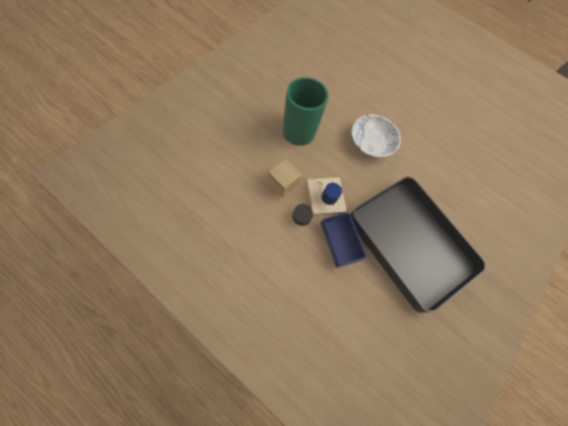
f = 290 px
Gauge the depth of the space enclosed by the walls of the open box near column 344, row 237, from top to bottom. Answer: about 2.7 centimeters
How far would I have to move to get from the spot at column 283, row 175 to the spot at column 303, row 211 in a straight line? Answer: about 8.4 centimeters
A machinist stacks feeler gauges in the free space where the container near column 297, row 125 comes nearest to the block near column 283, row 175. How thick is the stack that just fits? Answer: about 7.1 centimeters
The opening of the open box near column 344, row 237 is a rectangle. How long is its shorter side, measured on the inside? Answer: about 5.4 centimeters
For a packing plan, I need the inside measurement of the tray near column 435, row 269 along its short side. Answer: about 17.0 centimeters
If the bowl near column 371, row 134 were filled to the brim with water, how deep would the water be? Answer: about 2.4 centimeters
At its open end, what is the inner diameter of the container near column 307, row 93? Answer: about 7.6 centimeters
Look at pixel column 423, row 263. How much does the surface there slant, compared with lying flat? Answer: about 0 deg
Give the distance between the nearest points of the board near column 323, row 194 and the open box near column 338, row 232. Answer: about 0.8 centimeters
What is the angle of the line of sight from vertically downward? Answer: about 22 deg
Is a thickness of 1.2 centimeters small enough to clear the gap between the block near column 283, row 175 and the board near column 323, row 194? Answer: yep
